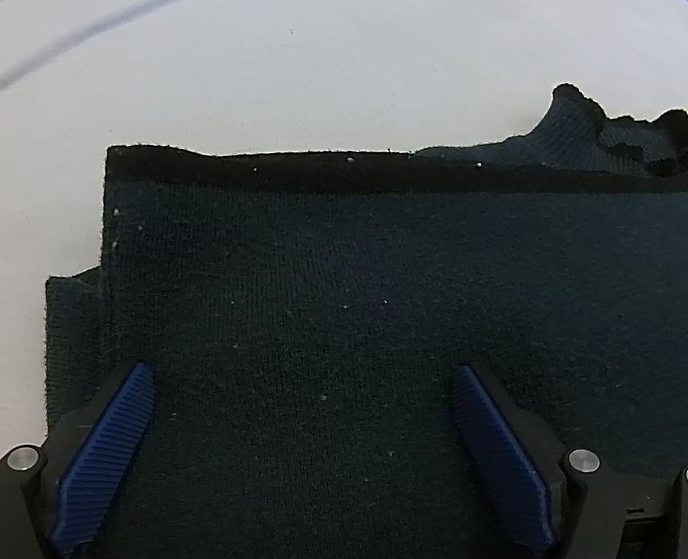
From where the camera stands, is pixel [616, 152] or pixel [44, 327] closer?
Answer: pixel [44, 327]
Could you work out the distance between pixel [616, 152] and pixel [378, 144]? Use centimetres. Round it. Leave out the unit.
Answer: 11
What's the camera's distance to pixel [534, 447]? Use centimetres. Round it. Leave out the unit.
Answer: 8
